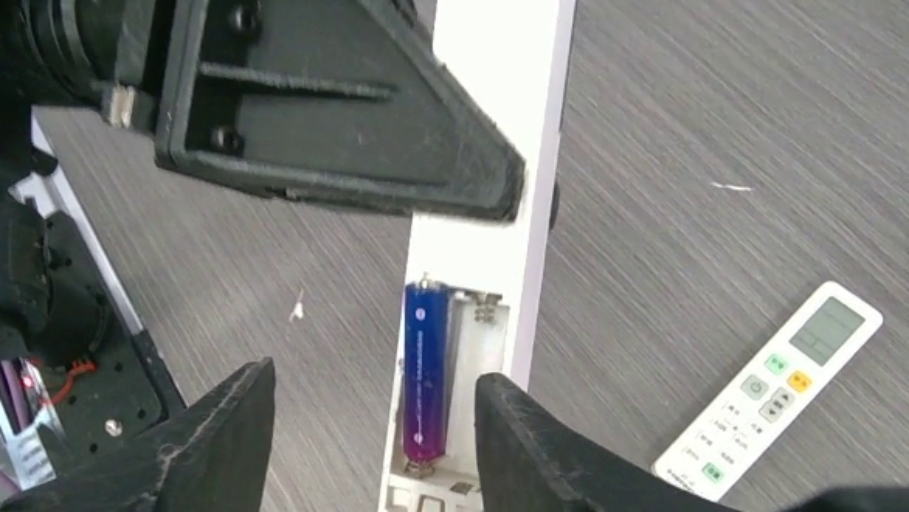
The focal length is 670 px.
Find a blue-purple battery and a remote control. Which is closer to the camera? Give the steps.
Blue-purple battery: at (424, 295), depth ≈ 15.6 cm
Remote control: at (781, 380), depth ≈ 36.3 cm
Comparison: 15.6 < 36.3
Closer to the camera: blue-purple battery
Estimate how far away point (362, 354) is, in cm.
44.1
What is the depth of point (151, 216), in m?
0.511
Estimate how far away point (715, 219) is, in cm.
41.8
